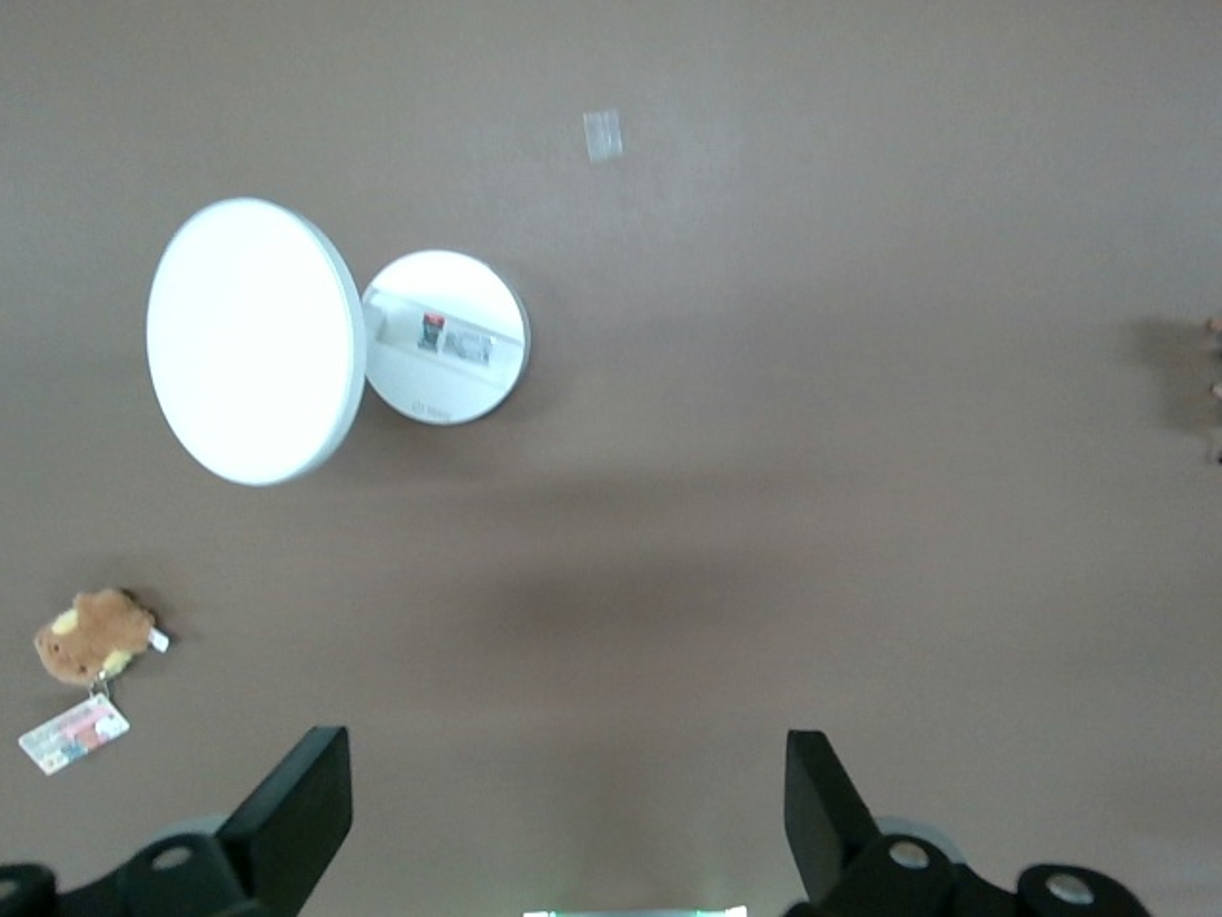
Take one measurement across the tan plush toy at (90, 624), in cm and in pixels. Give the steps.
Physical size ≈ 6.5 cm
Edges: (76, 597), (117, 673)
Size in the image = √((117 − 76)² + (673 − 597)²) = 86 px
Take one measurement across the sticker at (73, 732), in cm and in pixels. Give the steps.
Physical size ≈ 4.0 cm
Edges: (63, 714), (87, 756)
Size in the image = √((87 − 63)² + (756 − 714)²) = 48 px
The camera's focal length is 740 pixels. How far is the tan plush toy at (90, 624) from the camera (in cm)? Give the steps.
Depth = focal length × physical size / size in the image = 740 × 6.5 / 86 = 55.9 cm
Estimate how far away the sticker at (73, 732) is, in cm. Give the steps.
Depth = focal length × physical size / size in the image = 740 × 4.0 / 48 = 61.7 cm
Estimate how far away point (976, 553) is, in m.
0.576
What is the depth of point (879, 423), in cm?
55.4
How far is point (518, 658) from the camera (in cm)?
59.3
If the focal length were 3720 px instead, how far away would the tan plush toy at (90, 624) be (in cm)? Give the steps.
Depth = focal length × physical size / size in the image = 3720 × 6.5 / 86 = 281.2 cm
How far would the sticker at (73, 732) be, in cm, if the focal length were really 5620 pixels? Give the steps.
Depth = focal length × physical size / size in the image = 5620 × 4.0 / 48 = 468.3 cm
